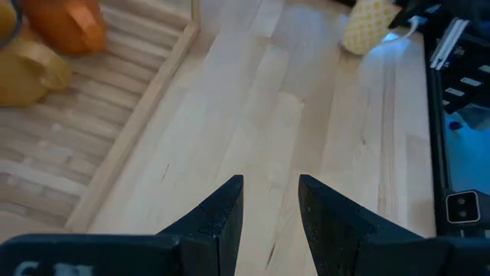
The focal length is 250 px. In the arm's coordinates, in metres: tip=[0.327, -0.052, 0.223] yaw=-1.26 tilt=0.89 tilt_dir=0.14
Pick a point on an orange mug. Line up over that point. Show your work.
Orange mug: pixel (66, 22)
Spot straight below the gripper: (218, 248)
Offset right in the picture: about -0.230 m
Offset up in the picture: about 0.268 m
Picture right, in the arm's axes = (cos(yaw), sin(yaw)) = (cos(-1.26), sin(-1.26)) = (0.306, -0.952)
Picture up, in the arm's axes = (-sin(yaw), cos(yaw)) = (0.952, 0.306)
Move = offset right * picture right + offset up * picture up = -0.230 * (0.306, -0.952) + 0.268 * (0.952, 0.306) = (0.185, 0.301) m
New position = tip + move = (0.327, -0.052) + (0.185, 0.301) = (0.512, 0.249) m
Length of the move = sqrt(0.185^2 + 0.301^2) = 0.353 m
Lined up to begin with (within 0.02 m)? 0.353 >= 0.02, so no
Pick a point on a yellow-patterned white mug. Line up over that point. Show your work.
Yellow-patterned white mug: pixel (373, 14)
Spot straight below the gripper: (218, 248)
Offset right in the picture: about 0.235 m
Offset up in the picture: about 0.365 m
Picture right, in the arm's axes = (cos(yaw), sin(yaw)) = (cos(-1.26), sin(-1.26)) = (0.306, -0.952)
Picture up, in the arm's axes = (-sin(yaw), cos(yaw)) = (0.952, 0.306)
Move = offset right * picture right + offset up * picture up = 0.235 * (0.306, -0.952) + 0.365 * (0.952, 0.306) = (0.419, -0.112) m
New position = tip + move = (0.327, -0.052) + (0.419, -0.112) = (0.746, -0.164) m
Length of the move = sqrt(0.419^2 + (-0.112)^2) = 0.434 m
Lined up to begin with (within 0.02 m)? 0.434 >= 0.02, so no
